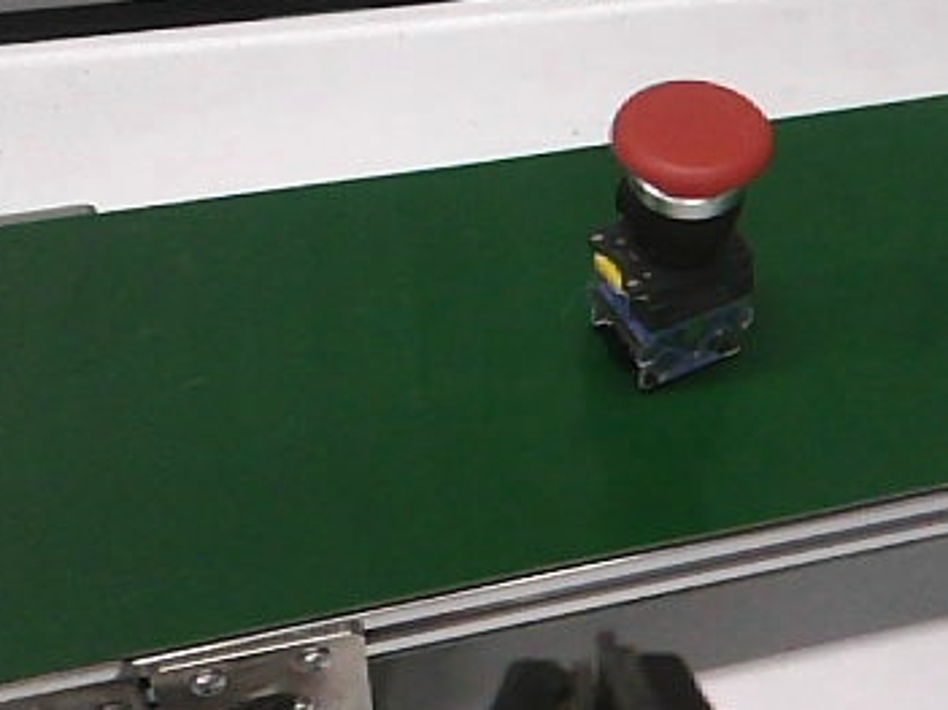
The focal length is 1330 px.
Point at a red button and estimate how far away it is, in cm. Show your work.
Position in the image: (684, 136)
Edge pixels: (614, 140), (771, 140)
Size in the image = 771 − 614 = 157 px
True size ≈ 3.6 cm
Distance from the camera = focal length × true size ÷ size in the image = 1330 × 3.6 ÷ 157 = 30.5 cm
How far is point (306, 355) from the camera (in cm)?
36.5
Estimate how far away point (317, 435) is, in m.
0.348
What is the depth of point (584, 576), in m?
0.330
